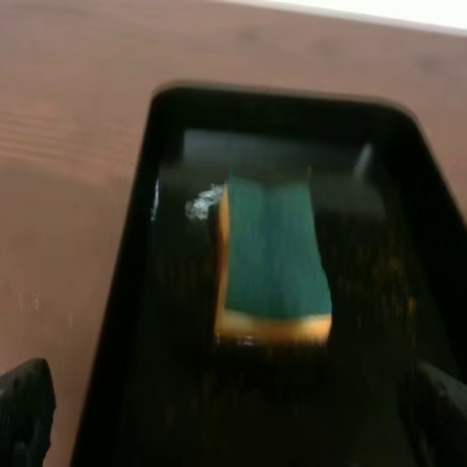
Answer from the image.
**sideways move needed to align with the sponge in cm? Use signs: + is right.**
+2.3

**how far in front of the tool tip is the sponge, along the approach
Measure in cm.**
11.7

